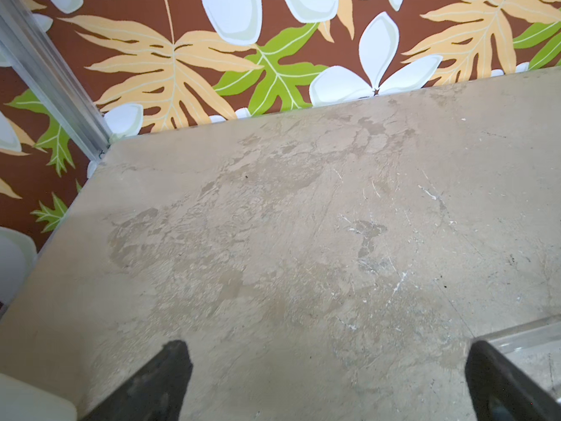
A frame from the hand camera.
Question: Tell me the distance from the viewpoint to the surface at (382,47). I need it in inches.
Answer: 16.6 in

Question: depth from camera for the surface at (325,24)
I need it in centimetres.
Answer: 40.5 cm

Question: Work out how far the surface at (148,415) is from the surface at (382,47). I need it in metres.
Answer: 0.489 m

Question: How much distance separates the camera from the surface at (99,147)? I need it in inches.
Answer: 20.6 in

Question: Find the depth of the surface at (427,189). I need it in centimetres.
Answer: 29.3 cm

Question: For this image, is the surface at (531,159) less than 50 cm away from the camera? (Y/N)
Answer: Y

